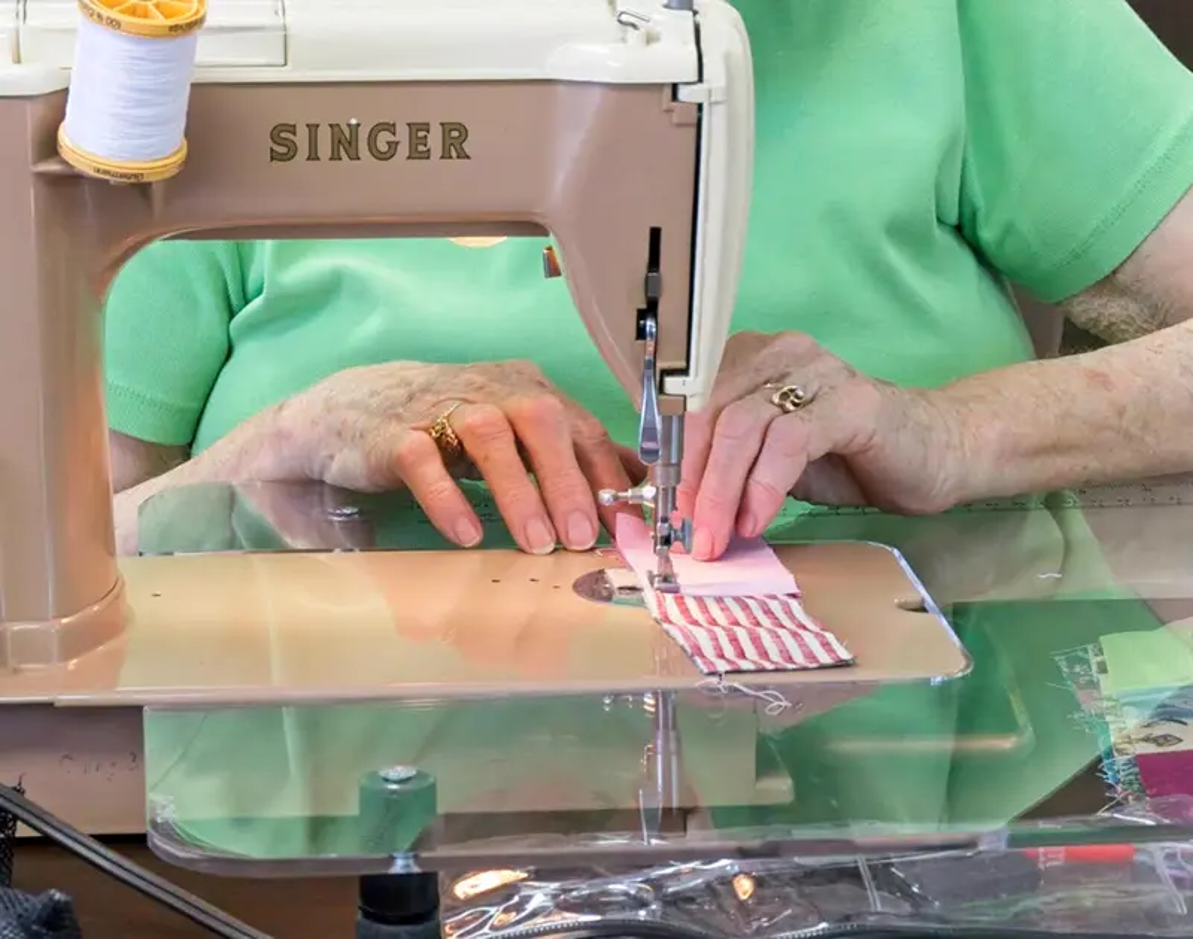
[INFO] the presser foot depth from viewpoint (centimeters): 92.7
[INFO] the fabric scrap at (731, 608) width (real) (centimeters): 5.0
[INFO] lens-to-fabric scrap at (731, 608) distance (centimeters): 92.3
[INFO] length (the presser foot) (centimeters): 4.0
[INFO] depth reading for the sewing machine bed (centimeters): 90.7
